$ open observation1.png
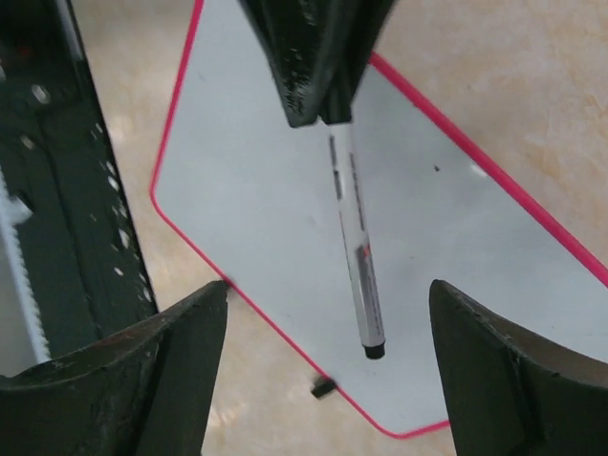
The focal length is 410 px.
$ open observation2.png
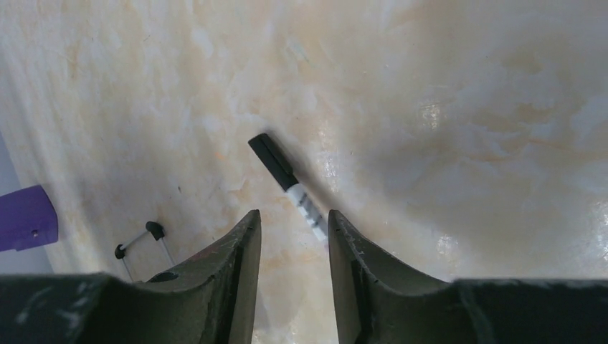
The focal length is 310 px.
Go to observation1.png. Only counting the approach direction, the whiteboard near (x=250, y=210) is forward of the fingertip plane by 15.6 centimetres.
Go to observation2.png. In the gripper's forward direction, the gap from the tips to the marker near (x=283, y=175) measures 3.8 centimetres.
